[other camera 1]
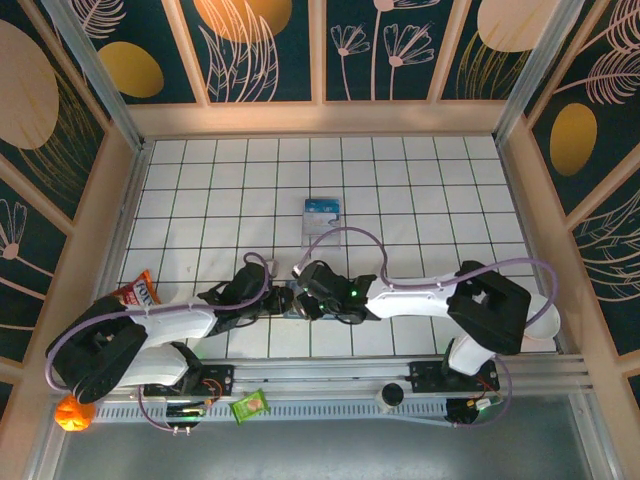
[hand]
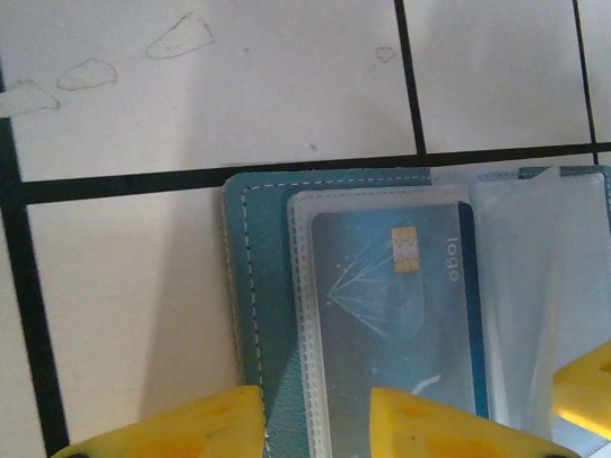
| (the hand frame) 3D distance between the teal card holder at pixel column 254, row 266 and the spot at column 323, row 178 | 0.025 m |
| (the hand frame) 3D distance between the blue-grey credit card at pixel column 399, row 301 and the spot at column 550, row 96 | 0.112 m |
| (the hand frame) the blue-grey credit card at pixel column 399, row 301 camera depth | 0.107 m |
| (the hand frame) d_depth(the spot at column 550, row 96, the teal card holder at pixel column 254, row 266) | 0.074 m |
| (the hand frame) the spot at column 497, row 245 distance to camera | 0.130 m |
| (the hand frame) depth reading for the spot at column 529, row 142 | 0.157 m |
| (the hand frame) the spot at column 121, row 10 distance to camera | 0.088 m |
